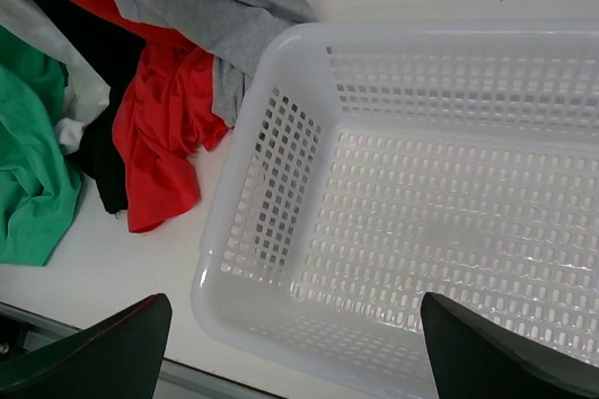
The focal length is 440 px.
Operator: Seen from the wrist camera, is moving the grey garment at (232, 15) toward the white basket at (470, 163) a move to the right or to the left?
Robot: right
Operator: Up or down in the image: which way must the grey garment at (232, 15) move to reach the white basket at (470, 163)?
Robot: down
